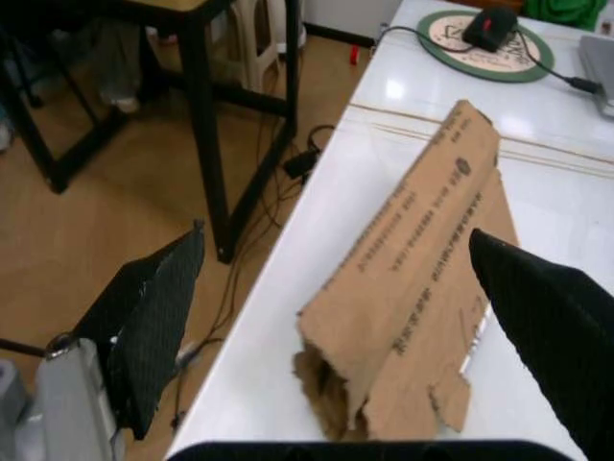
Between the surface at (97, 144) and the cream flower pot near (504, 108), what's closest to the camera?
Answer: I can't spot any cream flower pot.
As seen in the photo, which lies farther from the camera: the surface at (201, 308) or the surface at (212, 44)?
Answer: It's the surface at (212, 44).
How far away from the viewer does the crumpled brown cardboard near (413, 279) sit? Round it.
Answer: Roughly 18cm from the viewpoint.
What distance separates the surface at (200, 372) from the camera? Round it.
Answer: 101cm or so.
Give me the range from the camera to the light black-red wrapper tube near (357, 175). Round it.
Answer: The camera can't see the light black-red wrapper tube from here.
